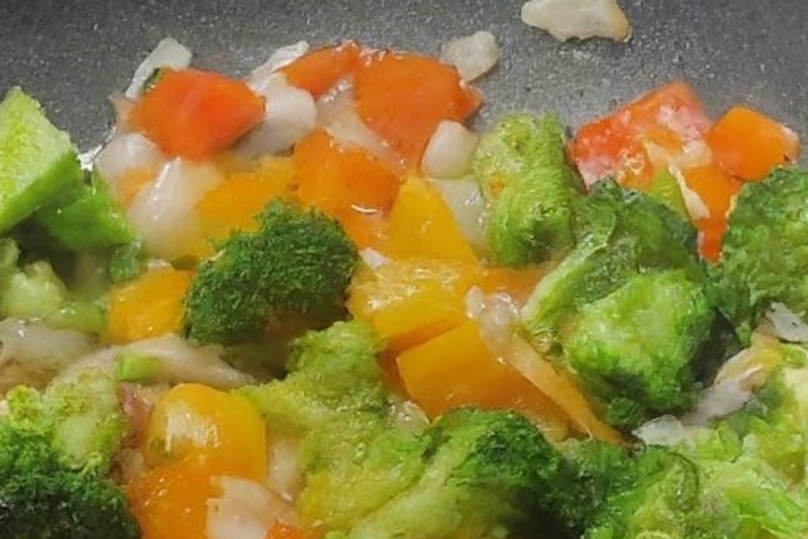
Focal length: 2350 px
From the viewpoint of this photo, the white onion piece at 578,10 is 0.490 m away.
